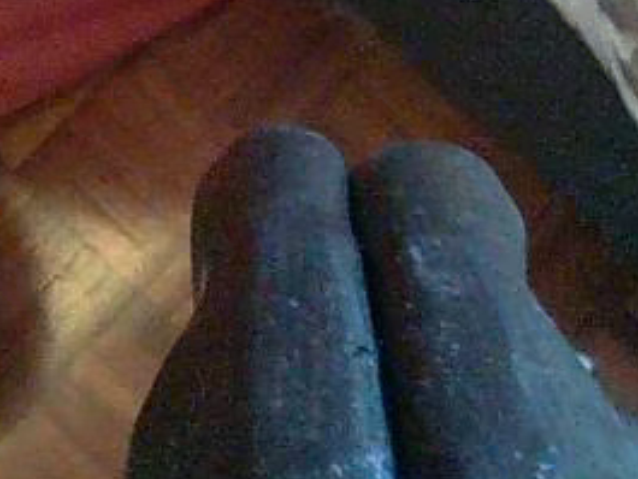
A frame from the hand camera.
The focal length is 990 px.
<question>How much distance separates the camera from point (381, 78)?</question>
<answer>Around 69.2 cm</answer>
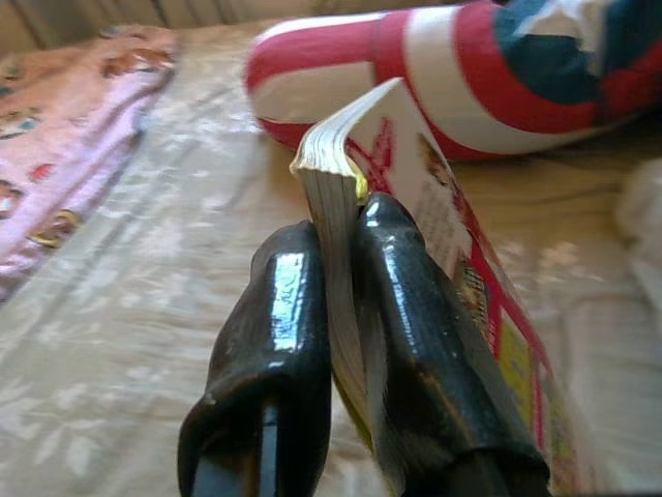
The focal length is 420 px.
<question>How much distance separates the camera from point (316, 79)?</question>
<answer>Around 58.3 cm</answer>
